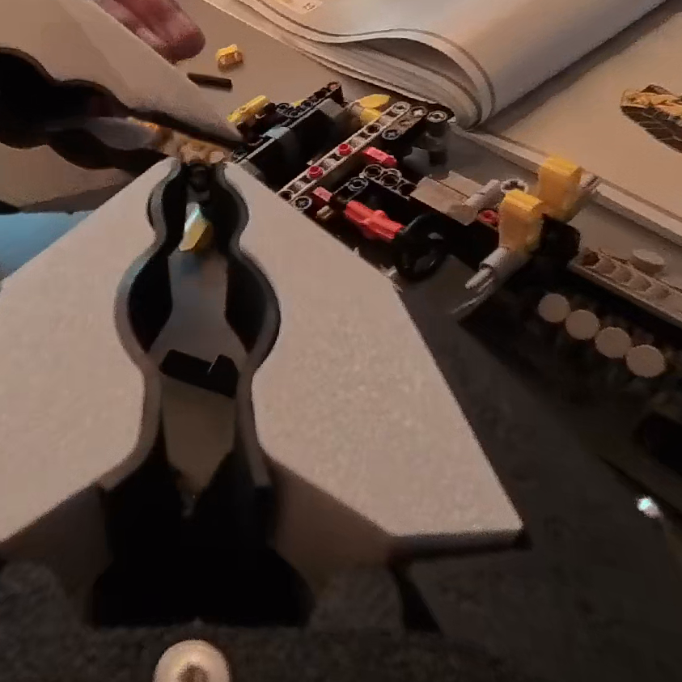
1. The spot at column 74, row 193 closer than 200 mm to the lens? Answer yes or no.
Yes.
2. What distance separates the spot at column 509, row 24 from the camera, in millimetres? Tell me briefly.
Approximately 273 mm.
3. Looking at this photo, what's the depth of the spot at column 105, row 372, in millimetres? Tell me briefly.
Roughly 79 mm from the viewpoint.
